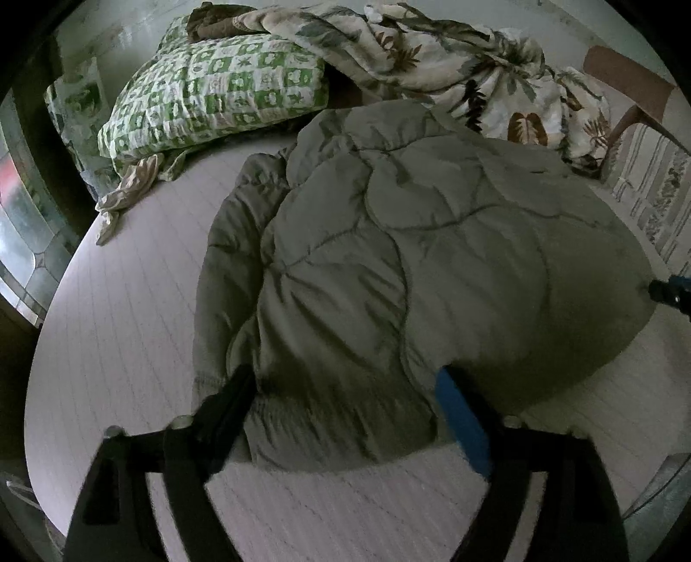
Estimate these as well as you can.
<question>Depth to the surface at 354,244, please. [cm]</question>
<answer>I'd say 16.5 centimeters.</answer>
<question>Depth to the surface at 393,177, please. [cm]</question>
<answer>I'd say 18.5 centimeters.</answer>
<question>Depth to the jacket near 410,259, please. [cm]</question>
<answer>I'd say 15.1 centimeters.</answer>
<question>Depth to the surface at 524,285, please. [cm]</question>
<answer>I'd say 12.9 centimeters.</answer>
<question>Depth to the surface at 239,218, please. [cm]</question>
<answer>I'd say 20.4 centimeters.</answer>
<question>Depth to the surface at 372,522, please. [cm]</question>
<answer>I'd say 13.6 centimeters.</answer>
